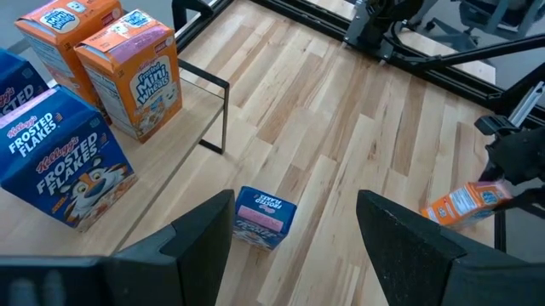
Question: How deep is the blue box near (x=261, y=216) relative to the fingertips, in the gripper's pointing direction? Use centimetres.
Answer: 19 cm.

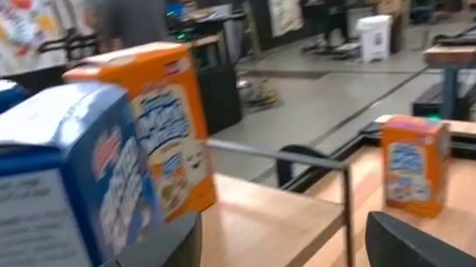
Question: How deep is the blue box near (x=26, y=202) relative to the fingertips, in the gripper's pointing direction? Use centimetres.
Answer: 3 cm.

